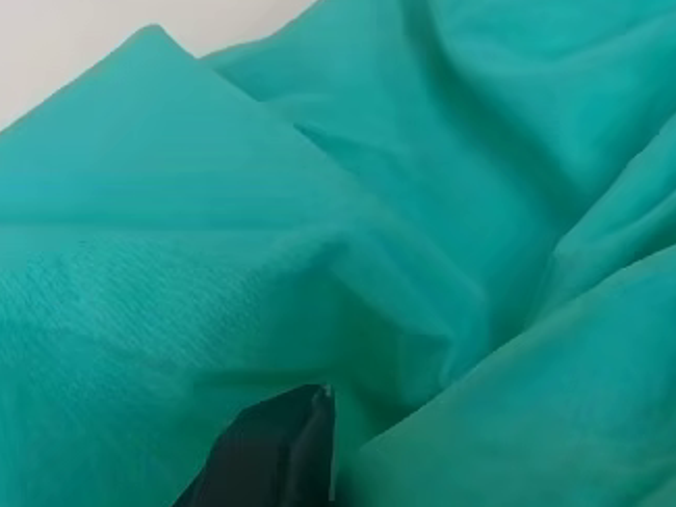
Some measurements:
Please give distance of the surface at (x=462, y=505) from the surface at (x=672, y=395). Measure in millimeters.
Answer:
The 3D distance between the surface at (x=462, y=505) and the surface at (x=672, y=395) comes to 25 mm.
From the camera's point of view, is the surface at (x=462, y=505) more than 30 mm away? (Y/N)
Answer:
Y
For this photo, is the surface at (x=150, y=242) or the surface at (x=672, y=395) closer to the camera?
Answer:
In this photo, of the surface at (x=150, y=242) and the surface at (x=672, y=395), the one closer to the camera is the surface at (x=672, y=395).
